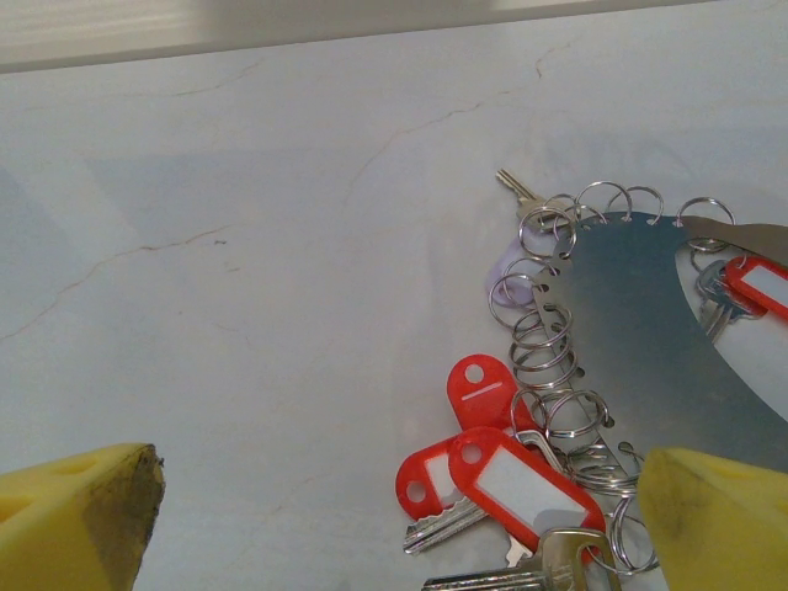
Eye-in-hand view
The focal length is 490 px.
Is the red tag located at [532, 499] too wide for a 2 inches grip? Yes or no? no
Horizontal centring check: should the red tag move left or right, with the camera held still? left
